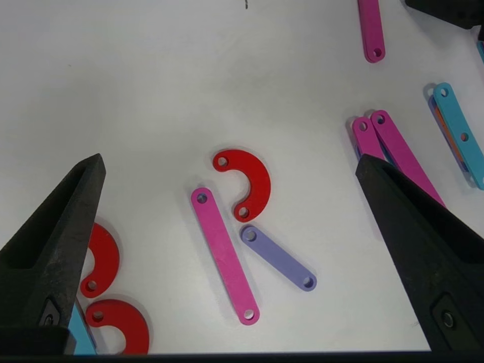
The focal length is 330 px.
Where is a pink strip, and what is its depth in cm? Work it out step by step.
Pixel: (203, 202)
Endpoints: (197, 188), (252, 323)
Size in the image = √((252 − 197)² + (323 − 188)²) = 146 px
Physical size ≈ 13.2 cm
Depth = focal length × physical size / size in the image = 330 × 13.2 / 146 = 29.8 cm
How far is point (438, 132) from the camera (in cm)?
33.5
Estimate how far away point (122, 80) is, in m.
0.300
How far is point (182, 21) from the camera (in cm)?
30.9
